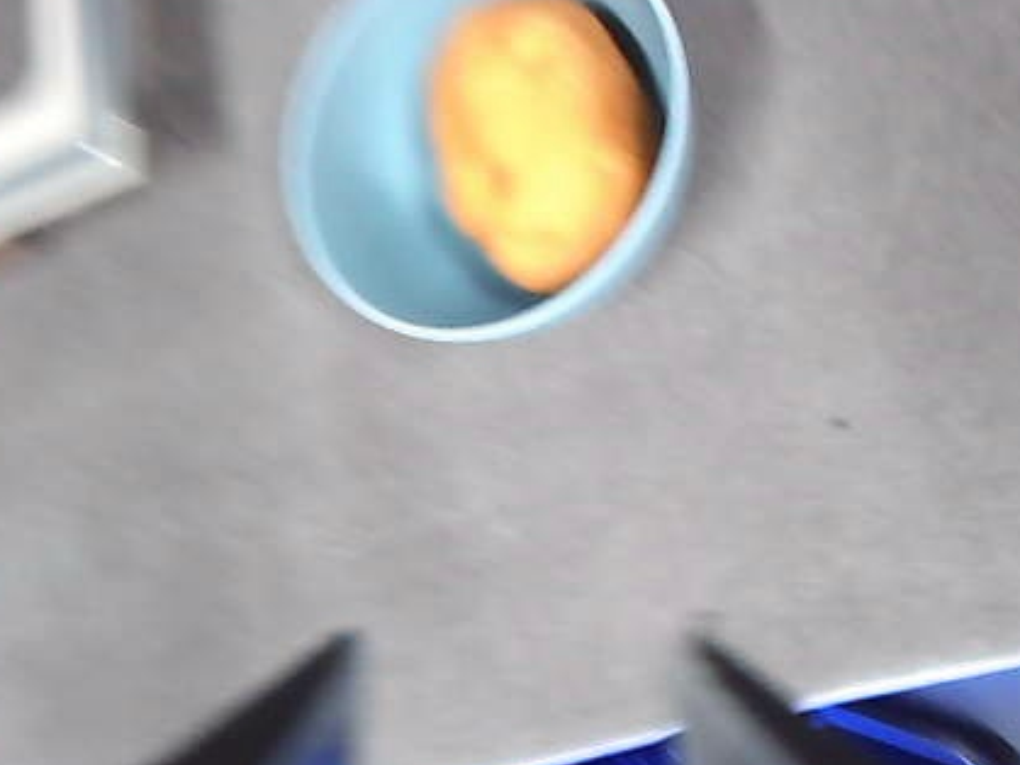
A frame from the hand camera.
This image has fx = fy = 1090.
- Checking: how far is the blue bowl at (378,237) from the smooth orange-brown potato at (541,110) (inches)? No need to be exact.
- ~3 in
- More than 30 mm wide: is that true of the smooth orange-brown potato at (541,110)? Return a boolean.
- True
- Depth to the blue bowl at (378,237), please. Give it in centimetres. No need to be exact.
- ~35 cm
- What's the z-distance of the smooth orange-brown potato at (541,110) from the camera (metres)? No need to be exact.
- ~0.29 m
